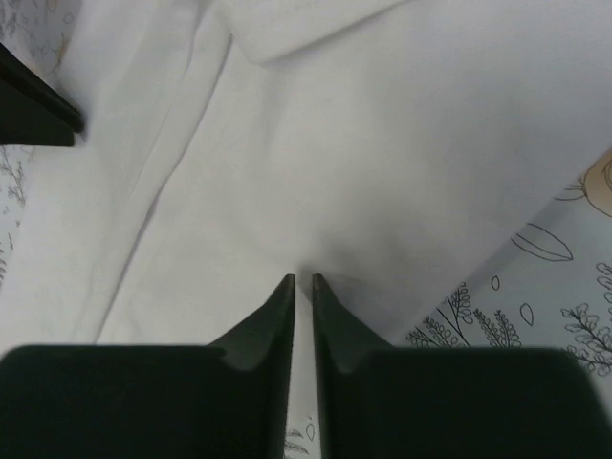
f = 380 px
With a tolerance of 0.022 meters, is the gripper pointed at the white cloth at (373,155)?
no

Along the tool's pointing axis, how far past the tip is the white cloth? (Unit: metres) Number only.
0.025

